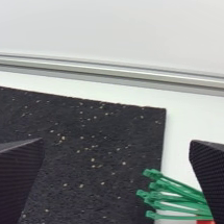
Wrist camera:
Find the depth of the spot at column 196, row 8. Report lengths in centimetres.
roughly 44cm
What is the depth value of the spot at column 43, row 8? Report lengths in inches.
roughly 20in
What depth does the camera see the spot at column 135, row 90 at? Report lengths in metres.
roughly 0.53m
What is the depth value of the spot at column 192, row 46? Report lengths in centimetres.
roughly 50cm
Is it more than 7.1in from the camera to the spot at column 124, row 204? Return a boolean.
true
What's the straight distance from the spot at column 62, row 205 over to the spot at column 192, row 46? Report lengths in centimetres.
roughly 42cm
